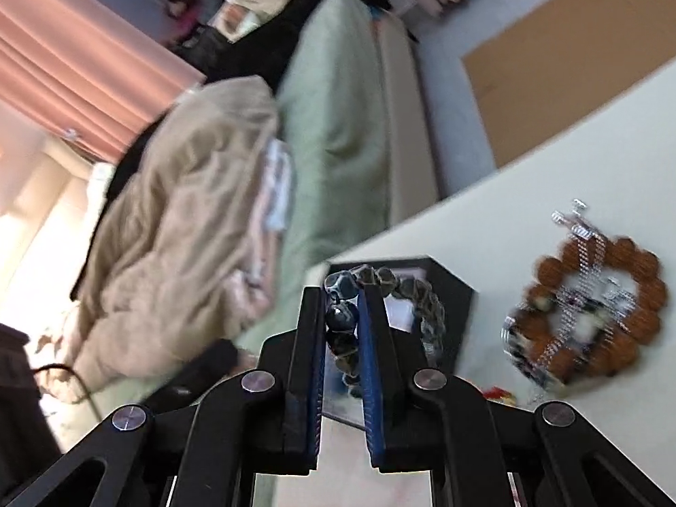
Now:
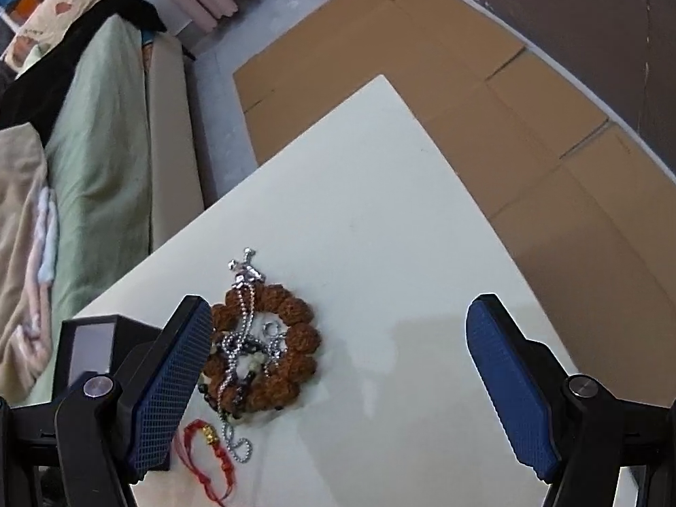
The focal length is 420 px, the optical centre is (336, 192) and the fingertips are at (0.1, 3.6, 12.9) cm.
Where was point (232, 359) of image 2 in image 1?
[569, 318]
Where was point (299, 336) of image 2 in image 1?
[654, 292]
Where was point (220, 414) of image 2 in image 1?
[534, 380]
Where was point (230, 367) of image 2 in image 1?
[565, 326]
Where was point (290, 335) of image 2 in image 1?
[642, 292]
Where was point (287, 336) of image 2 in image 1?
[636, 293]
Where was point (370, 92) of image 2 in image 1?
out of view
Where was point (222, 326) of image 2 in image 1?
[552, 282]
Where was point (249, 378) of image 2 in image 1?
[597, 337]
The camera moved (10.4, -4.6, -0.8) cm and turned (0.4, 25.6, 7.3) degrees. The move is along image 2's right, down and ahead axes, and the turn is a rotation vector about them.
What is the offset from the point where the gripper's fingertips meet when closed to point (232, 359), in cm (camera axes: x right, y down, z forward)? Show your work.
Same point in image 1: (569, 318)
Lens distortion: too large to triangulate
Depth ~ 24.5 cm
Right of the camera ~ -6.5 cm
Down from the camera ~ 10.6 cm
Offset = (right, down, depth) - fingertips = (-6.5, 10.6, 24.5) - (0.1, 3.6, 12.9) = (-6.6, 7.0, 11.6) cm
Is that point where the fingertips would close? no
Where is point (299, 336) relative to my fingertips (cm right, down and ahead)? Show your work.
Same point in image 1: (654, 292)
Lens distortion: too large to triangulate
Depth ~ 23.2 cm
Right of the camera ~ -2.1 cm
Down from the camera ~ 8.3 cm
Offset = (right, down, depth) - fingertips = (-2.1, 8.3, 23.2) - (0.1, 3.6, 12.9) = (-2.2, 4.7, 10.3) cm
Is that point where the fingertips would close? no
